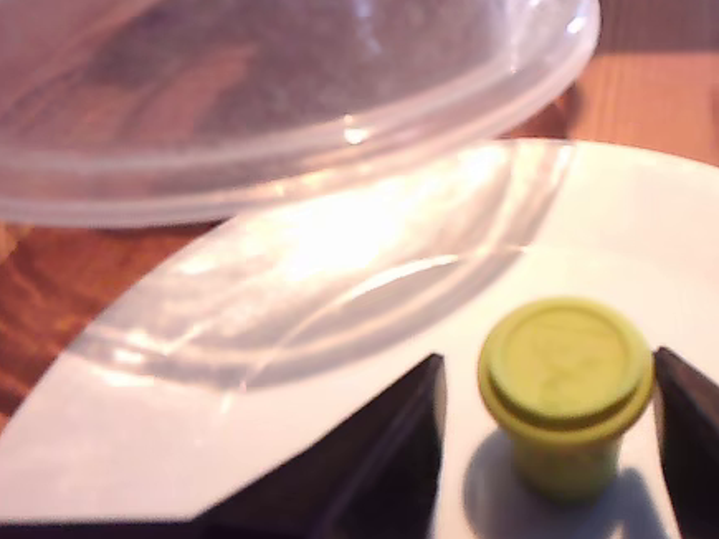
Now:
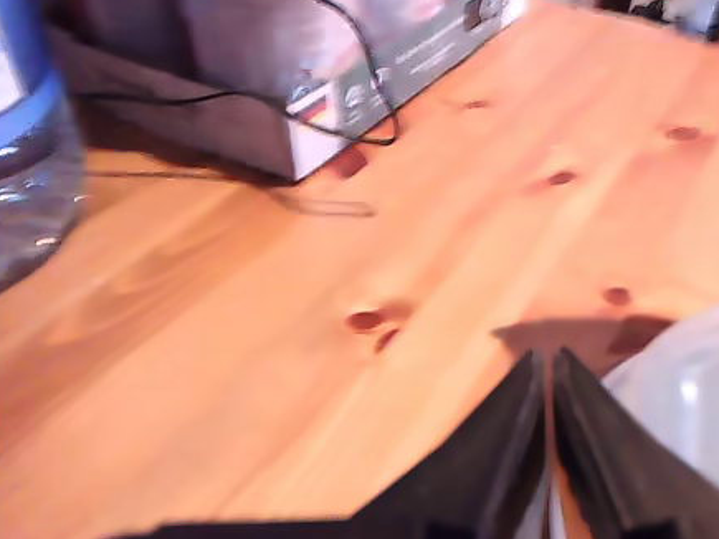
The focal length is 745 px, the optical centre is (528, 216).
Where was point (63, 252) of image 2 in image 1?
out of view
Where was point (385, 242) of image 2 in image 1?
out of view
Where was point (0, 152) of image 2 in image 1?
out of view
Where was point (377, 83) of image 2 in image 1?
out of view
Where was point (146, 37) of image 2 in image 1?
out of view
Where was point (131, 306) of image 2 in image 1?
out of view
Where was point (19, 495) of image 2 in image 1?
out of view
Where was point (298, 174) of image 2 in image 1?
out of view
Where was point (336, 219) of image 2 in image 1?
out of view
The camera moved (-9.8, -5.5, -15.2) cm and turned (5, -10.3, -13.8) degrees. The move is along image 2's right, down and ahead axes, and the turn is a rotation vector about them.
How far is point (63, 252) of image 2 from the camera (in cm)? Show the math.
Match in image 1: out of view, so can't triangulate
Depth: about 39.4 cm
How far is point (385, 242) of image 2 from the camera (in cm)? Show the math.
Match in image 1: out of view, so can't triangulate
Depth: about 42.2 cm
